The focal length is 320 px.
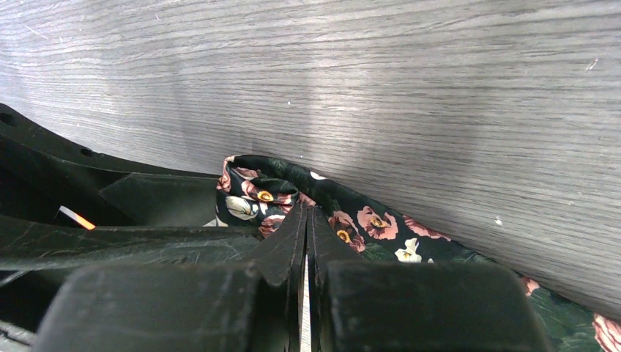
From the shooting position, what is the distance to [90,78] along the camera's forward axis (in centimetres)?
24.1

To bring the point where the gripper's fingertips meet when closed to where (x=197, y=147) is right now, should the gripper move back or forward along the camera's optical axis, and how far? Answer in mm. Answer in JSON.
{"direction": "forward", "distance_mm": 50}

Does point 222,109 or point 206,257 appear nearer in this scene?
point 206,257

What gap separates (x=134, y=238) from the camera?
124mm

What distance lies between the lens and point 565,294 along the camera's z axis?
0.372 ft

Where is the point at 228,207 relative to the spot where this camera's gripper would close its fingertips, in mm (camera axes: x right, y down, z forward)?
(-39, -1, 9)

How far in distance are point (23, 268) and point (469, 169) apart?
0.507ft

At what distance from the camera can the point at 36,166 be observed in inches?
5.46

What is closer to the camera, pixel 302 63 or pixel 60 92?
pixel 302 63

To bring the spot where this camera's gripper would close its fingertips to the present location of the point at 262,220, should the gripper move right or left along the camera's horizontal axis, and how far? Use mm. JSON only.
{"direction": "left", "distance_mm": 21}

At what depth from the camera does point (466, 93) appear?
0.108 metres

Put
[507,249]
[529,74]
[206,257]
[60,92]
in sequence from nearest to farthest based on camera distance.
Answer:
1. [529,74]
2. [507,249]
3. [206,257]
4. [60,92]

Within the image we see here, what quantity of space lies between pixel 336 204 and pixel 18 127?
0.478 feet

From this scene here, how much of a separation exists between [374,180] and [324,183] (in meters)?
0.024

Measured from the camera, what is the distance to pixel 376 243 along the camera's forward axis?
0.139 m

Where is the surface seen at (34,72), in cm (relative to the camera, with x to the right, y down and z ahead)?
(-26.0, -9.8, 29.3)

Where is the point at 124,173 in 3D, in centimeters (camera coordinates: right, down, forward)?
(-9.2, -0.2, 15.4)

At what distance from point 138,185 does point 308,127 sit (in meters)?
0.090

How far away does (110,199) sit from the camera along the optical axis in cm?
15.6

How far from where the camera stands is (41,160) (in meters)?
0.138

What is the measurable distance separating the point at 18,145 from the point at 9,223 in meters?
0.043

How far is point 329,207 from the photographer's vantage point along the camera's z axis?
148mm

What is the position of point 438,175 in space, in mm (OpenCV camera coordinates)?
(49, -1, 123)

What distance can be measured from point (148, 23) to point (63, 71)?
0.138 meters

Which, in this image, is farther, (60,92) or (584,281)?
(60,92)

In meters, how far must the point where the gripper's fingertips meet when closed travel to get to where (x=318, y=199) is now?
0.009

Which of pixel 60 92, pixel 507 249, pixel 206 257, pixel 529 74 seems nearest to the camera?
pixel 529 74
